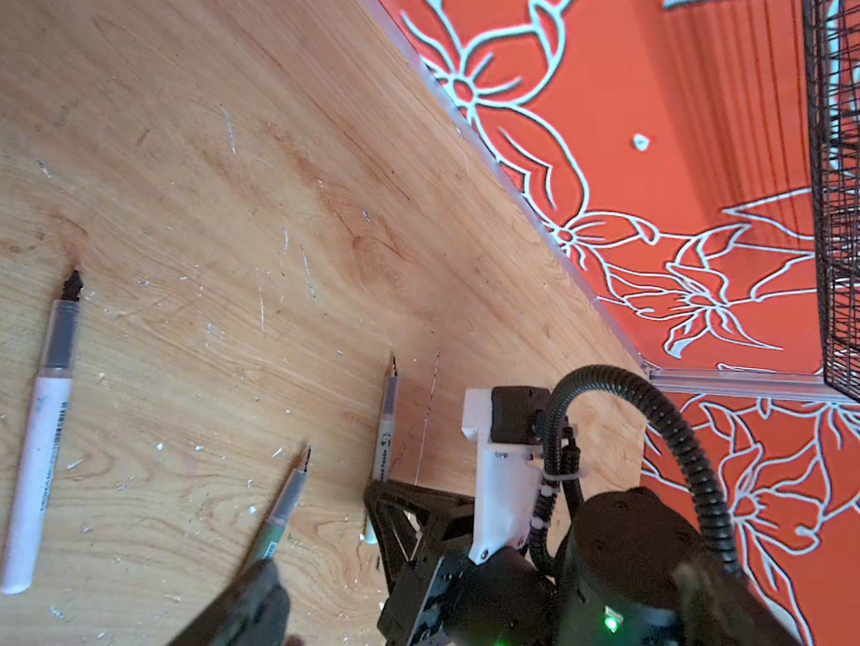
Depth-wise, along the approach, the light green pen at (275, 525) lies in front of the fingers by 13.3 cm.
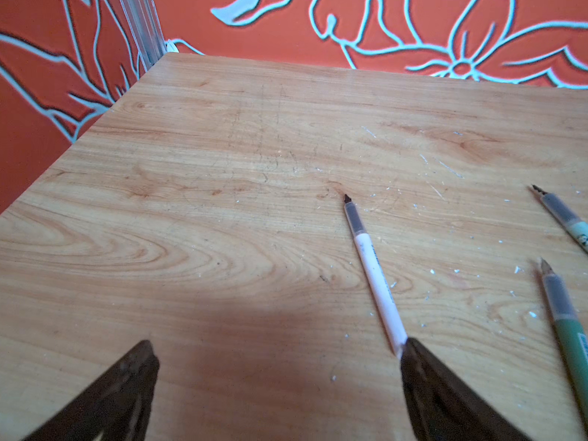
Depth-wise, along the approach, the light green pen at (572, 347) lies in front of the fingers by 3.6 cm.
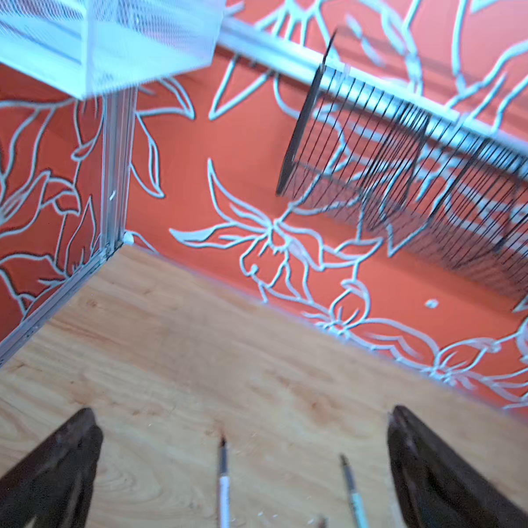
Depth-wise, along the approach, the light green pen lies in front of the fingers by 14.4 cm.
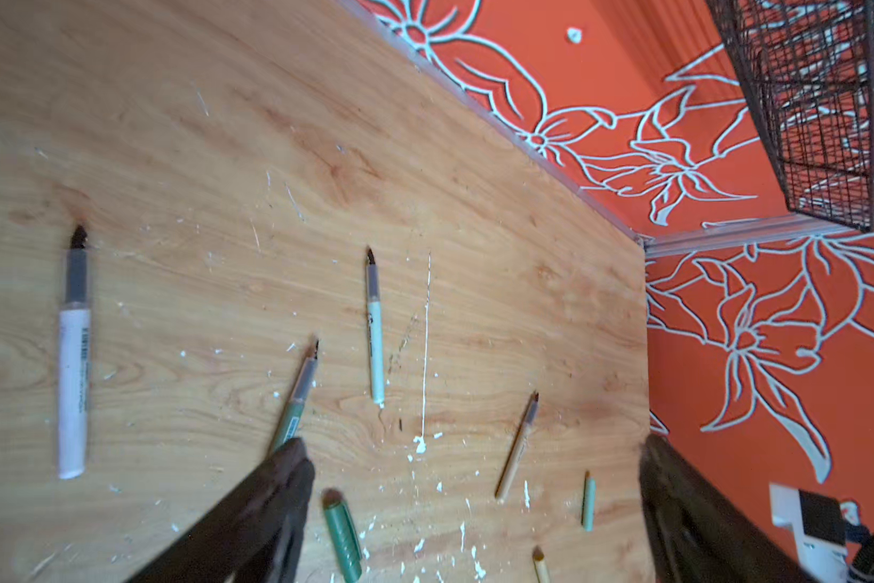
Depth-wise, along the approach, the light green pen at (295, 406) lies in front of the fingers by 12.5 cm.
